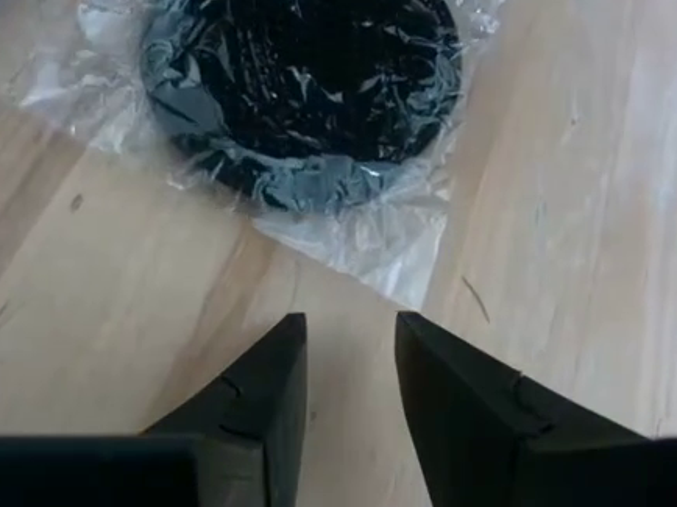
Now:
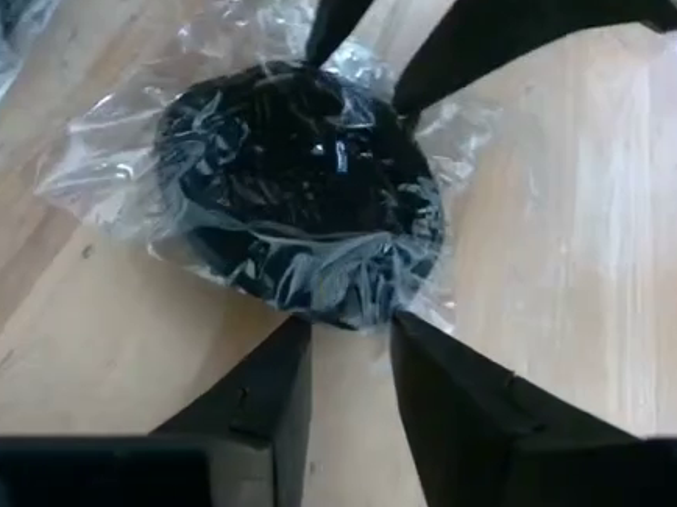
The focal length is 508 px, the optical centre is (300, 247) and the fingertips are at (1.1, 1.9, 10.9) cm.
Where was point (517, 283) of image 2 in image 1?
[547, 221]
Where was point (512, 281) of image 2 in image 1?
[541, 219]
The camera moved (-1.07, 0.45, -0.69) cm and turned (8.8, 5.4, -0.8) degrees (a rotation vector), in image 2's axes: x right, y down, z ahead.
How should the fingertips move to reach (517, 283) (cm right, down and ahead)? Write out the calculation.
In image 1: (547, 221)
Lens distortion: small
With the camera's turn undone = (547, 221) rotated by (-8.8, -5.4, 0.8) degrees = (491, 302)
Shift in x = 491 − 517 = -26 px
Pixels from centre = 491 − 300 = 191 px
Depth = (focal length × move right − pixels from centre × move ahead) / shift = (508 × (-1.07) − 191 × (-0.69)) / (-26) = (-543.56 − (-131.79)) / (-26) = -411.77 / (-26) = 15.8 cm
Right of the camera = (x − centre x) × depth / focal length = (517 − 300) × 15.8 / 508 = 6.7 cm
Down from the camera = (y − centre y) × depth / focal length = (283 − 247) × 15.8 / 508 = 1.1 cm
Offset = (right, down, depth) − fingertips = (6.7, 1.1, 15.8) − (1.1, 1.9, 10.9) = (5.6, -0.8, 4.9) cm
Would closing now pinch that exact spot? no
